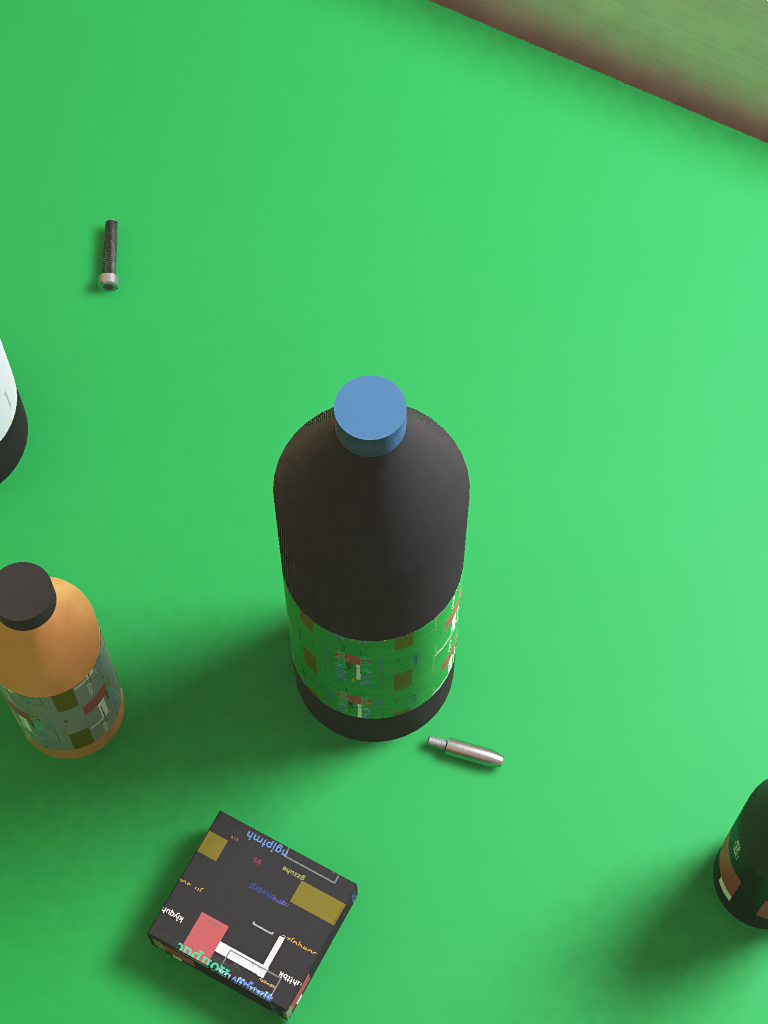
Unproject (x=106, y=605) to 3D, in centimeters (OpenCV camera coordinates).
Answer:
(-15.5, 5.2, 114.2)

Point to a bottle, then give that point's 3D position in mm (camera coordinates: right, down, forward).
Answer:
[55,664], at (-159, 74, 992)

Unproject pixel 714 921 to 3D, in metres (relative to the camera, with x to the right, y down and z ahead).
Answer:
(0.172, 0.214, 1.069)

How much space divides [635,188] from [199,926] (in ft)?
1.715

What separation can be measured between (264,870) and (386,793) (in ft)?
0.275

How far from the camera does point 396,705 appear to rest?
3.472 feet

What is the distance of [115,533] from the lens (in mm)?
1160

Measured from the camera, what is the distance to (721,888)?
106.2 cm

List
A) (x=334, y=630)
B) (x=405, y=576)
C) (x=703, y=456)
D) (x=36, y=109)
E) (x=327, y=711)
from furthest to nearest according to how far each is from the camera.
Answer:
(x=36, y=109) > (x=703, y=456) > (x=327, y=711) > (x=334, y=630) > (x=405, y=576)

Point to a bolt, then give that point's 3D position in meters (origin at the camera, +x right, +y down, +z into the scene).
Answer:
(109, 258), at (-0.164, -0.151, 1.222)

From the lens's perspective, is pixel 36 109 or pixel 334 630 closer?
pixel 334 630

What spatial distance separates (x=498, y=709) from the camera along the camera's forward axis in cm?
111.7

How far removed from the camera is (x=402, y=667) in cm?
100.8

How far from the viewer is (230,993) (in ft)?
3.457

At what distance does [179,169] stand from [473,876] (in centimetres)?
47.4

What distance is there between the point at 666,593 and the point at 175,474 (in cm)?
28.7

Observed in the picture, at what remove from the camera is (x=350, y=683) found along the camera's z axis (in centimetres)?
102.7

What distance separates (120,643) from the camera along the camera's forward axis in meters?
1.132
